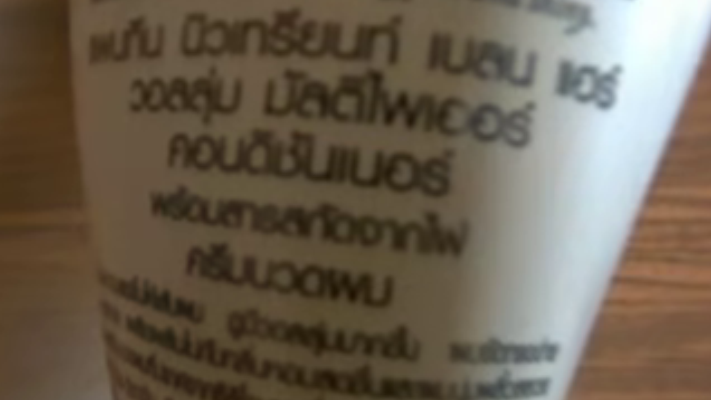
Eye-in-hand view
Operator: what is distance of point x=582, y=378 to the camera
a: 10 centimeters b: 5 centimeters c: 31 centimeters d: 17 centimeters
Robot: c
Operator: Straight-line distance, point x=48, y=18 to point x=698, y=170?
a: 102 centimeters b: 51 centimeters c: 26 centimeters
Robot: c
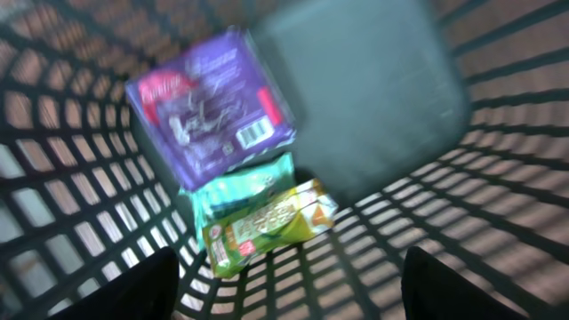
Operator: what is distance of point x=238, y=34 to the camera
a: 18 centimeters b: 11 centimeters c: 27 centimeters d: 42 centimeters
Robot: c
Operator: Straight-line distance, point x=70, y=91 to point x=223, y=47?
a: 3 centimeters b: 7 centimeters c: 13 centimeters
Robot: c
